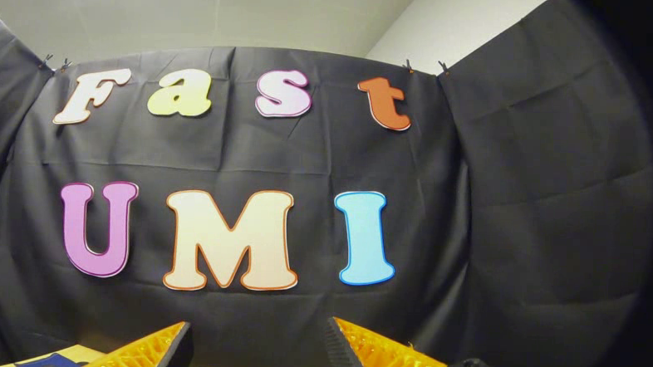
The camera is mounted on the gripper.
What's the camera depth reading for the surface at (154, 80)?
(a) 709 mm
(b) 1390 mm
(a) 709 mm

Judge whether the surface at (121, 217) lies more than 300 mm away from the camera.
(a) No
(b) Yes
(b) Yes

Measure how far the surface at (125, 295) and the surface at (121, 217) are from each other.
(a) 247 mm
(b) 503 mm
(a) 247 mm

